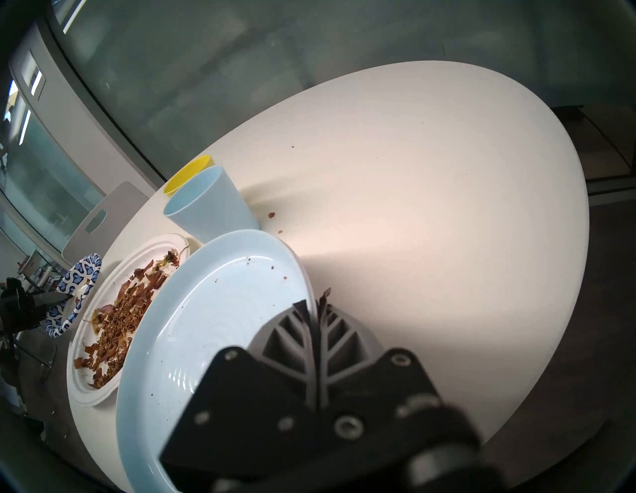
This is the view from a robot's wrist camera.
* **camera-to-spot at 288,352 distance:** 8.6 cm.
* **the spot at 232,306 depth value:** 19.0 cm.
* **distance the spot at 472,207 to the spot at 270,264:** 16.4 cm.
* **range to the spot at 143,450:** 13.3 cm.
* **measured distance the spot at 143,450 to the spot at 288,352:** 16.7 cm.
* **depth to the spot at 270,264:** 18.5 cm.
